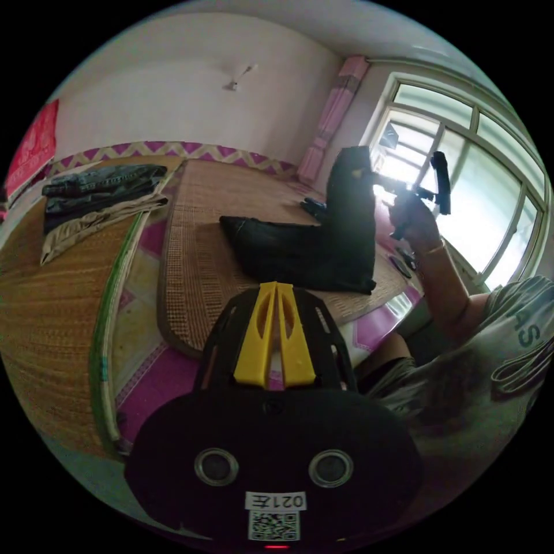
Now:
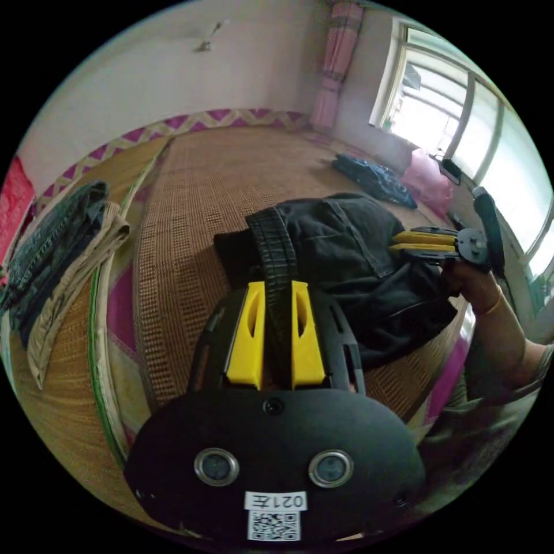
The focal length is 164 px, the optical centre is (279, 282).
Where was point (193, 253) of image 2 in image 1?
[205, 223]
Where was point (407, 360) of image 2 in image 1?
[325, 294]
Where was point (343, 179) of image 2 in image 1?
[304, 213]
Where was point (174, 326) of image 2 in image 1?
[189, 244]
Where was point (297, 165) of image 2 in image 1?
[275, 201]
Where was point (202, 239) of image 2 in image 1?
[211, 219]
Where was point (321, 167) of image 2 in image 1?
[291, 204]
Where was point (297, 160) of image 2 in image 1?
[276, 198]
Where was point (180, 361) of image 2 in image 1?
[189, 256]
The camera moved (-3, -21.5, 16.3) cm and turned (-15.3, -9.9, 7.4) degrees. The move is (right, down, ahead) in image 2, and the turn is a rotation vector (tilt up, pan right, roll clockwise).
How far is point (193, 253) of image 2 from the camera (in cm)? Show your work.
Match in image 1: (205, 223)
Lens distortion: too large to triangulate
Estimated depth: about 24.7 cm
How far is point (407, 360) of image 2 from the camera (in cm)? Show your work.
Match in image 1: (325, 294)
Lens distortion: too large to triangulate
Estimated depth: about 19.5 cm
